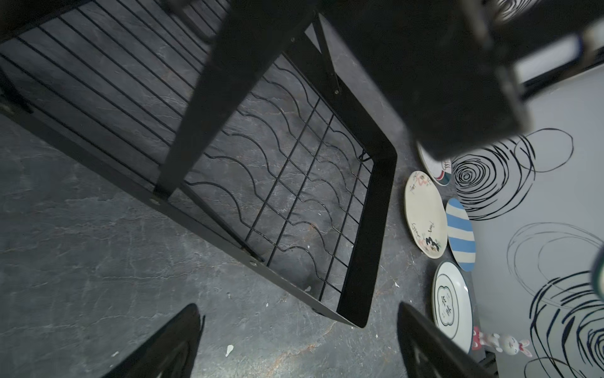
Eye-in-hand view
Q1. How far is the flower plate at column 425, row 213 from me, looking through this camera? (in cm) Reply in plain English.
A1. The camera's distance to the flower plate at column 425, row 213 comes out to 54.0 cm.

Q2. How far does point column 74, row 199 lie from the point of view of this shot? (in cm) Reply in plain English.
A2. Point column 74, row 199 appears at a camera distance of 18.0 cm.

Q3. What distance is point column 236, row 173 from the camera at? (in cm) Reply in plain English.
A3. The estimated depth of point column 236, row 173 from the camera is 26.5 cm.

